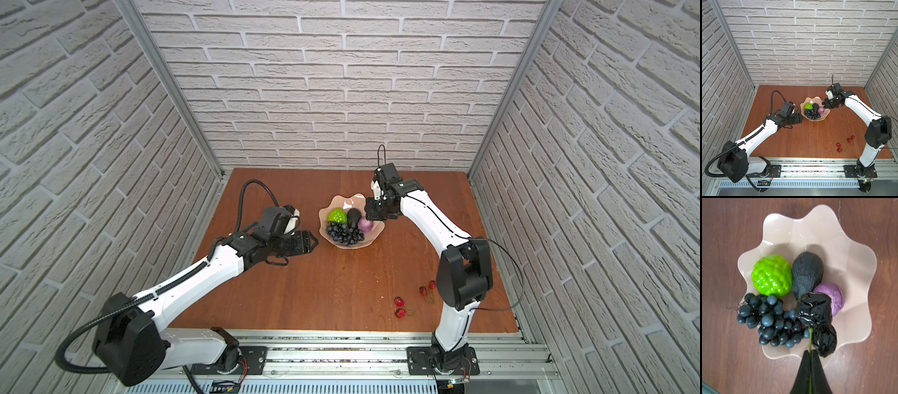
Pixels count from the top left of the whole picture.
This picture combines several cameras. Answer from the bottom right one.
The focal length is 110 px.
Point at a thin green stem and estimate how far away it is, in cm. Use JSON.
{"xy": [810, 337], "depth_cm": 10.5}
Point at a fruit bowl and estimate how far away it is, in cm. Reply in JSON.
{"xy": [855, 254], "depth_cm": 16.7}
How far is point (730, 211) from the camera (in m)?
0.306
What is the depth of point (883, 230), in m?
0.198
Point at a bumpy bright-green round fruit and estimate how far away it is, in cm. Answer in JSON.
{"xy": [771, 277], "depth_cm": 17.8}
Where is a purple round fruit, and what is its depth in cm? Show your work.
Position in the image: (837, 298)
Edges: (821, 283), (841, 308)
Size in the image = √((841 - 821)² + (308 - 283)²) = 32 px
Actual size ≈ 4.9 cm
Depth = focal length · actual size / size in the image = 110 · 4.9 / 32 = 16.8 cm
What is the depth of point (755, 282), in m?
0.184
